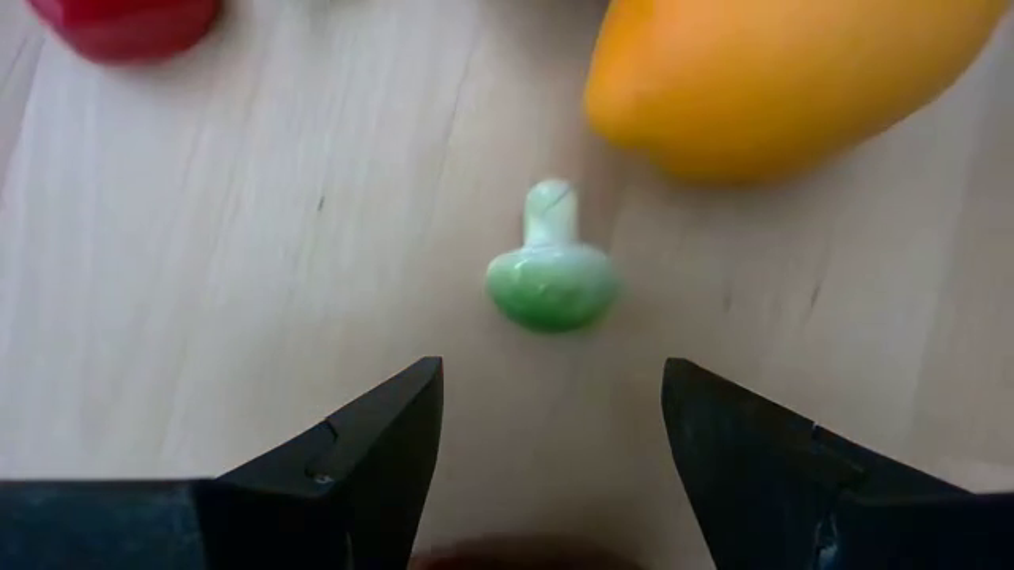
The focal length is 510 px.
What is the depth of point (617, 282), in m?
0.132
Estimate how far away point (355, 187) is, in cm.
12.5
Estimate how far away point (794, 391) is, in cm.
13.7
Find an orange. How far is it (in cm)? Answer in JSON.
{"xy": [778, 72], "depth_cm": 8.7}
